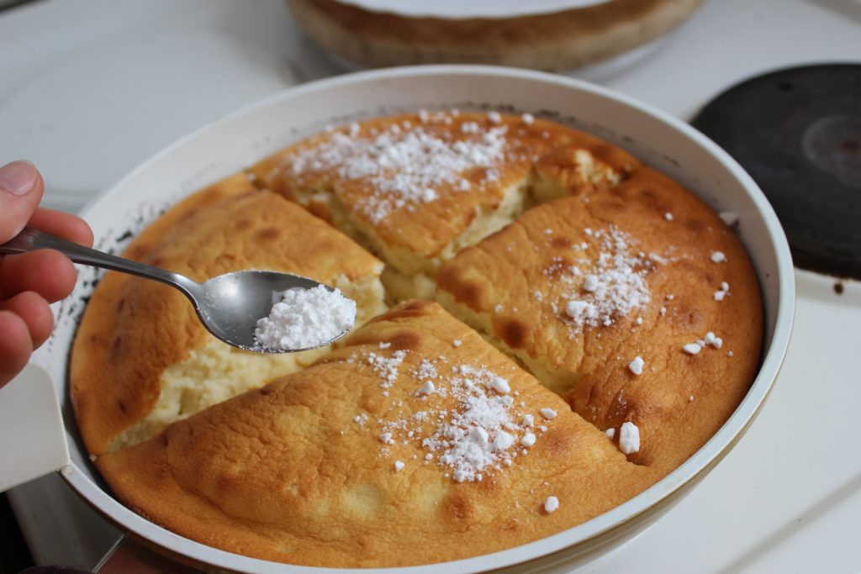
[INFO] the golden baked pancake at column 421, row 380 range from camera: 15.0 inches
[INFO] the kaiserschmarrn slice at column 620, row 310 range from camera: 15.7 inches
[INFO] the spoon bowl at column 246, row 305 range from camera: 15.7 inches
